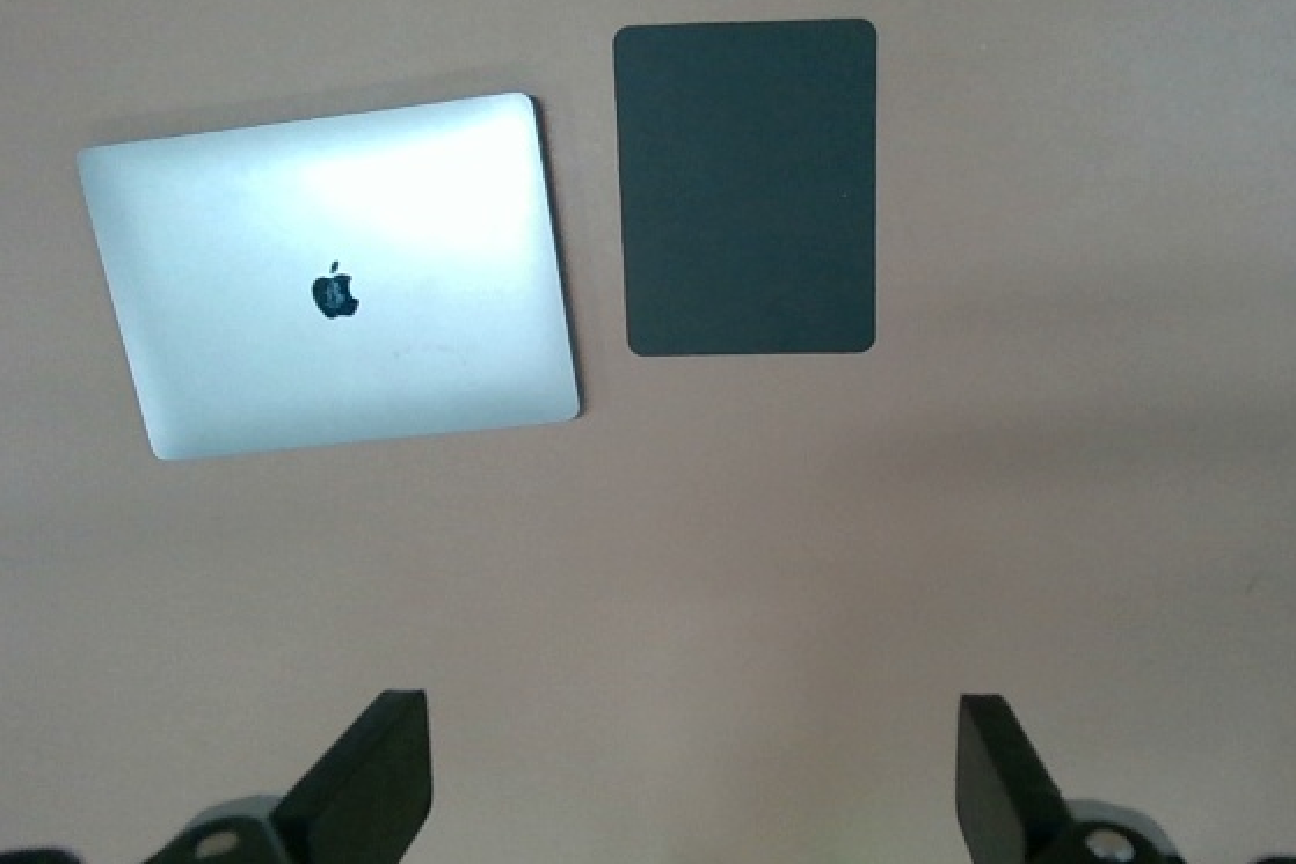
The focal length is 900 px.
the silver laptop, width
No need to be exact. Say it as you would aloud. Twenty-one centimetres
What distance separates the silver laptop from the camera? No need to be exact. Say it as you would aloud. Sixty centimetres
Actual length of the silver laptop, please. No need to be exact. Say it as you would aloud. Thirty-one centimetres
